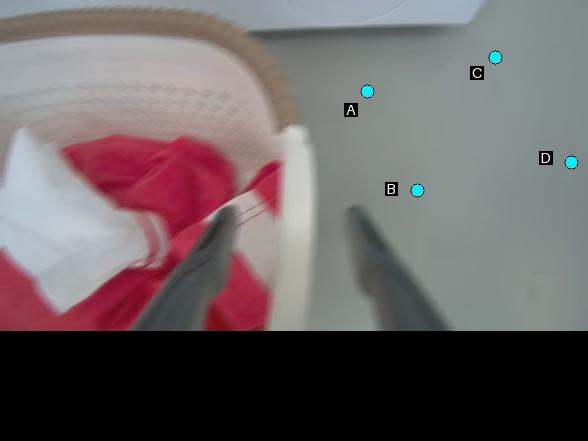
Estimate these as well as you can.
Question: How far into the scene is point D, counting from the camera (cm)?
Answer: Roughly 24.6 cm

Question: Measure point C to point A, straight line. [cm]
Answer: Roughly 13.1 cm

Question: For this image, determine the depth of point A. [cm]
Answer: Roughly 28.2 cm

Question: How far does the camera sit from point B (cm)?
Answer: Roughly 26.2 cm

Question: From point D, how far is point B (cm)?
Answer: Roughly 14.0 cm

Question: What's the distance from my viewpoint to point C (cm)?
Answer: Roughly 27.2 cm

